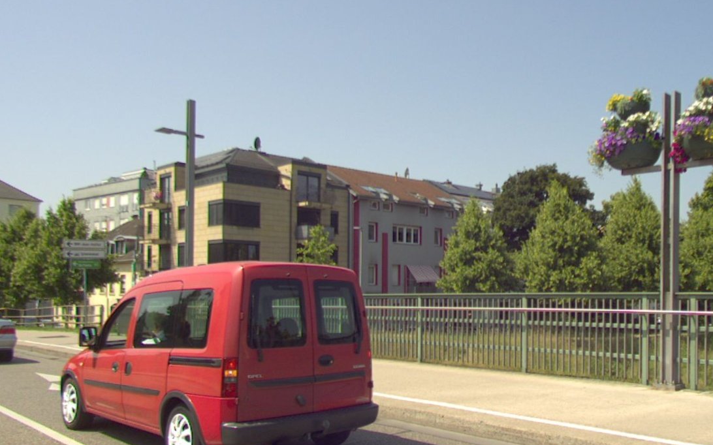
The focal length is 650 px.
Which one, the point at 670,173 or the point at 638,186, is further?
the point at 638,186

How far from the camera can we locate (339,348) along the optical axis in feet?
16.0

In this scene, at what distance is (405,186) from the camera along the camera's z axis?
62.5m

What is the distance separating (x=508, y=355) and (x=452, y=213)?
50002 mm

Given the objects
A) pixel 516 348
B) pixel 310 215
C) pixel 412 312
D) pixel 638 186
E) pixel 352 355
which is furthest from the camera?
pixel 310 215

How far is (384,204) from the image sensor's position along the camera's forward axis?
5447 cm

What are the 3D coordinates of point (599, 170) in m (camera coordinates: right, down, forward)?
(3.54, -0.75, 9.23)

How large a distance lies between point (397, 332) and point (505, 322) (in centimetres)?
561

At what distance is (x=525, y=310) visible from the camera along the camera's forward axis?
10.1 metres

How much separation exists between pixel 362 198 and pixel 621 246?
2132cm

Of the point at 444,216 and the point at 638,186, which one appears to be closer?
the point at 638,186

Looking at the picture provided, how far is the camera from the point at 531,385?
9.25 meters

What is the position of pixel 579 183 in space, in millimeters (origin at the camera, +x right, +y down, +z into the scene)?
(17867, -3089, 50824)

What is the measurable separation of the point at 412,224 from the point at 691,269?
2524 centimetres

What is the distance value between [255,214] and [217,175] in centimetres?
416

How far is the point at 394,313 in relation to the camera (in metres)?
5.58

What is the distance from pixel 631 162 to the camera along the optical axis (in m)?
8.84

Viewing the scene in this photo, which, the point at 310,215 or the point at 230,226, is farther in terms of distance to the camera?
the point at 310,215

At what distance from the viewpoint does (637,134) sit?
871 centimetres

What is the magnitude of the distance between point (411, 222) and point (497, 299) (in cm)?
4588

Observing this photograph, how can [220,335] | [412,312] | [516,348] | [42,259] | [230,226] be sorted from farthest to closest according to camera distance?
1. [230,226]
2. [42,259]
3. [516,348]
4. [220,335]
5. [412,312]

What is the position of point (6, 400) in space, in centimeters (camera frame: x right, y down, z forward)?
(-507, 257, 1008)

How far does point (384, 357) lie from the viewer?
5118 millimetres
